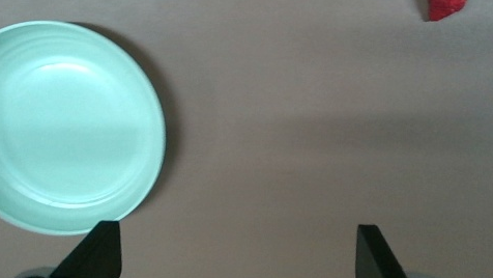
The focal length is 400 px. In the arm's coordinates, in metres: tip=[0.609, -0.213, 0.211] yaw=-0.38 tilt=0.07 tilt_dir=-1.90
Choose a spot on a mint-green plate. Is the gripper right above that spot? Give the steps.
Mint-green plate: at (52, 120)
Where the gripper would land: (252, 125)
Gap right in the image: about -0.190 m
Gap up in the image: about 0.009 m
Image right, in the arm's axes = (cos(yaw), sin(yaw)) = (cos(-0.38), sin(-0.38)) = (0.929, -0.371)
Image up, in the arm's axes = (-sin(yaw), cos(yaw)) = (0.371, 0.929)
Move = gap right * image right + gap up * image up = -0.190 * (0.929, -0.371) + 0.009 * (0.371, 0.929) = (-0.173, 0.079) m
New position = tip + move = (0.609, -0.213) + (-0.173, 0.079) = (0.436, -0.134) m
Length of the move = sqrt((-0.173)^2 + 0.079^2) = 0.190 m
Lined up (within 0.02 m)? 0.190 >= 0.02, so no
